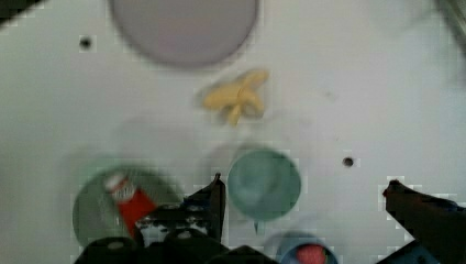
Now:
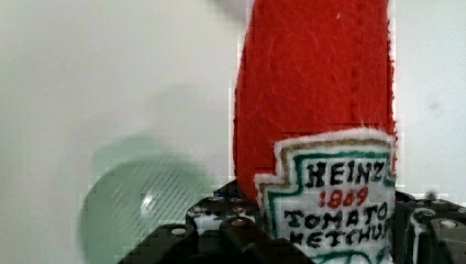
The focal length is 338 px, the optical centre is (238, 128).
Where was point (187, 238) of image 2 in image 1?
on the gripper
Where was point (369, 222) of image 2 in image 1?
moved
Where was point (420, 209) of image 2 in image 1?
on the gripper
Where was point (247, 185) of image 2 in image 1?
moved
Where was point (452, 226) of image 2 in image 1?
on the gripper
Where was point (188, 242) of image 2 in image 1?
on the gripper
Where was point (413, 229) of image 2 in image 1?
on the gripper
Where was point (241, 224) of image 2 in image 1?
on the gripper
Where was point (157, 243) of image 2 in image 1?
on the gripper
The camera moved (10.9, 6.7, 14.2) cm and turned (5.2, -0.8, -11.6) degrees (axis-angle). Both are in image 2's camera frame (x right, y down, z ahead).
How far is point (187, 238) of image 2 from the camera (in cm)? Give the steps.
Same point in image 1: it moves with the camera, so can't triangulate
Estimated depth ≈ 10.0 cm
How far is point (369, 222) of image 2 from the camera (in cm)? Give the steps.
Same point in image 1: it moved, so can't triangulate
Estimated depth ≈ 12.2 cm
